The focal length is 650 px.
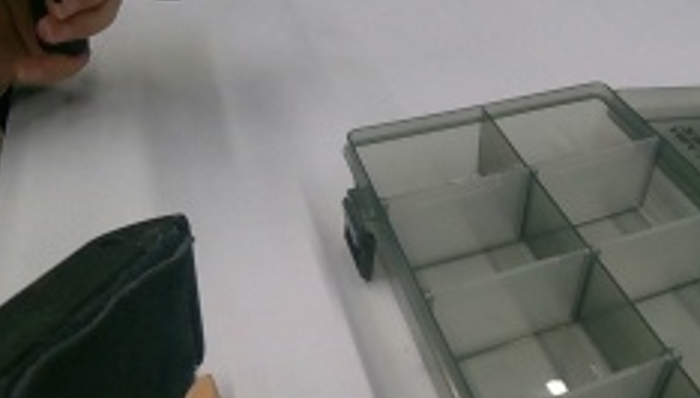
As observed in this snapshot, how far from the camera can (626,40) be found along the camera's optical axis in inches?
16.30

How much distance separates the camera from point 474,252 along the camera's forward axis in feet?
0.911

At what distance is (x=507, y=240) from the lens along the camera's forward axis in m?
0.279

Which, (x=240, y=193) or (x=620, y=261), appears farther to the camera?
(x=240, y=193)

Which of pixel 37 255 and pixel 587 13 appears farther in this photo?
pixel 587 13

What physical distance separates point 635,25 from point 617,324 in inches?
11.51

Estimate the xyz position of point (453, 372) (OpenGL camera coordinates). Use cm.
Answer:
(3.1, -5.2, -19.2)

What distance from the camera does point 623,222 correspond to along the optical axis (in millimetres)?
285

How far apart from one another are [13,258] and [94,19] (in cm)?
12.5

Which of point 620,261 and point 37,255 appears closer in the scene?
point 620,261

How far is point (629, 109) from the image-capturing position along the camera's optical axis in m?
0.284

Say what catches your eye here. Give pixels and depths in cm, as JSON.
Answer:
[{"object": "box", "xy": [501, 291], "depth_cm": 22.0}]

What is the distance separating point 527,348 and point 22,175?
258 millimetres

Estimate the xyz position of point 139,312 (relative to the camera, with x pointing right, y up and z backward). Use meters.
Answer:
(-0.023, -0.012, -0.076)

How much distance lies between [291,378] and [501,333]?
78 mm

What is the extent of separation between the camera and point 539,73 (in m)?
0.388

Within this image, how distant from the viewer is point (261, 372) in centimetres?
24.6

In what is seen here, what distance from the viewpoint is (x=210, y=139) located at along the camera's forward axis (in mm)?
358
